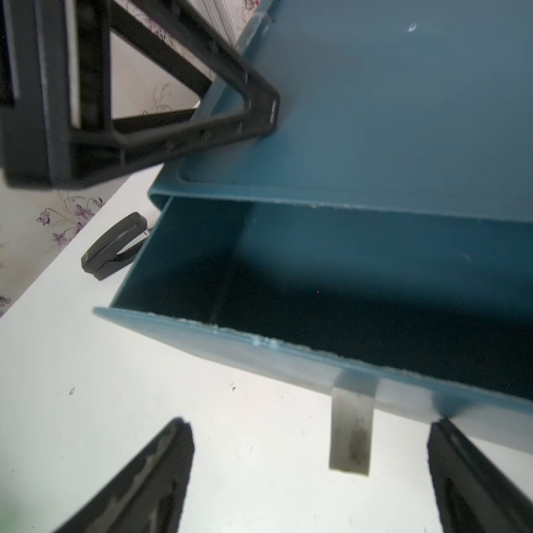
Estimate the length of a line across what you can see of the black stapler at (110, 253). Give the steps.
Actual size ≈ 10.2 cm
Edge pixels: (88, 273), (147, 222)
Apparent size = sqrt((147 - 88)^2 + (273 - 222)^2) = 78 px
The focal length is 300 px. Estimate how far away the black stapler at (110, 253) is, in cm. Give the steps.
Depth = focal length * actual size / apparent size = 300 * 10.2 / 78 = 39.2 cm
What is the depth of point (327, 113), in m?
0.14
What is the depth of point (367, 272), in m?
0.16
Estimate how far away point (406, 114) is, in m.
0.12
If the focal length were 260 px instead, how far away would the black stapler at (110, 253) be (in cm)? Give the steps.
Depth = focal length * actual size / apparent size = 260 * 10.2 / 78 = 34.0 cm
